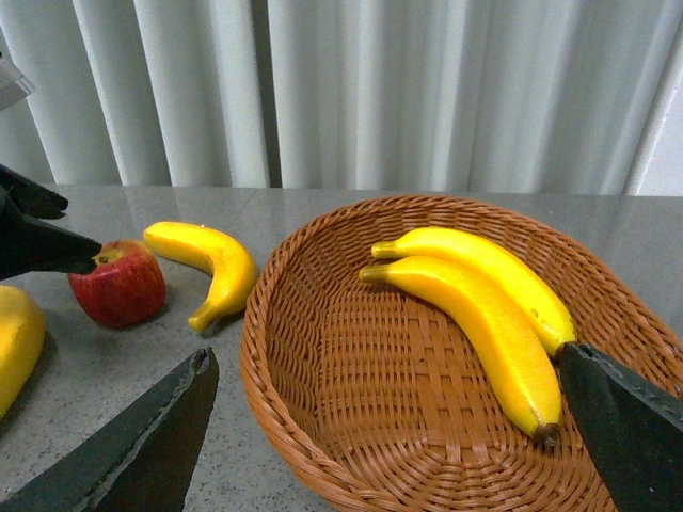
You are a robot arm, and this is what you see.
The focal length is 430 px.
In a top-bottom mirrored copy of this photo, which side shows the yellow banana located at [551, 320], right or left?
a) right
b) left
a) right
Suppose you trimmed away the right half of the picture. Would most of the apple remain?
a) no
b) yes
b) yes
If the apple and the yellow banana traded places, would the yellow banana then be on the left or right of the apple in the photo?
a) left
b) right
a) left
